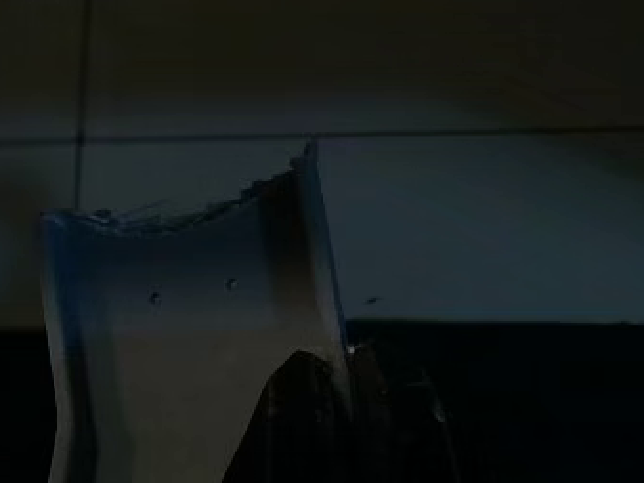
How far is the point at (341, 392) from the point at (184, 461) (meters)? -> It comes to 0.041 meters.
Looking at this photo, what's the depth of the point at (199, 453) (meters)? -> About 0.125 meters from the camera.
Please report the distance between the lens and the point at (232, 369). (Unit: meters) -> Estimated at 0.132 meters.
The point at (75, 170) or the point at (341, 392), farther from camera? -> Farther: the point at (75, 170)
Of the two, the point at (86, 262) and the point at (184, 461), which one is farther back? -> The point at (86, 262).
So how far away from us is the point at (109, 361) in this picture (meters)? -> Around 0.139 meters.
Any idea how far the point at (86, 262) is from the point at (232, 369) (meters)? -> About 0.039 meters.
